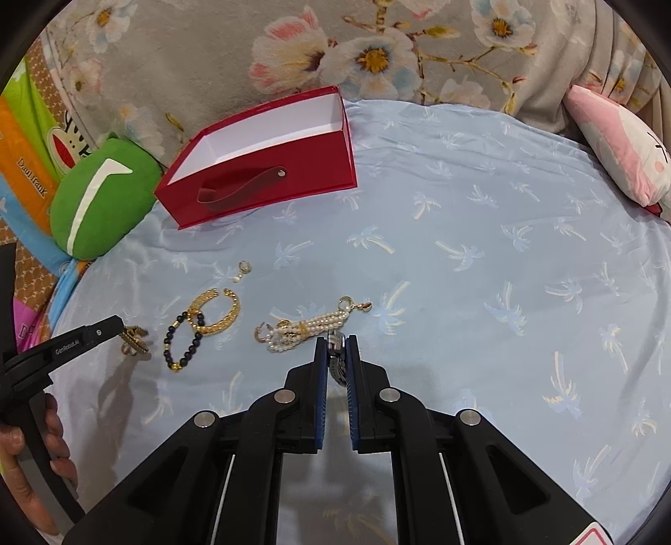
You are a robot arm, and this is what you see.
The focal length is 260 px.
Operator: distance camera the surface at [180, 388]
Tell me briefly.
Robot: The range from the camera to the surface at [180, 388] is 198 mm.
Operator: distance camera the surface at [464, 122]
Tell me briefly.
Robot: The range from the camera to the surface at [464, 122] is 398 mm.
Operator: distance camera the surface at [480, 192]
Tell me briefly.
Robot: The range from the camera to the surface at [480, 192] is 304 mm.
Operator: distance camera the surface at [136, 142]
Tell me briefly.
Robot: The range from the camera to the surface at [136, 142] is 457 mm.
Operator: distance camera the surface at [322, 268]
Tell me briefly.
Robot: The range from the camera to the surface at [322, 268] is 265 mm.
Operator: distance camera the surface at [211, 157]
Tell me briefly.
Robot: The range from the camera to the surface at [211, 157] is 511 mm.
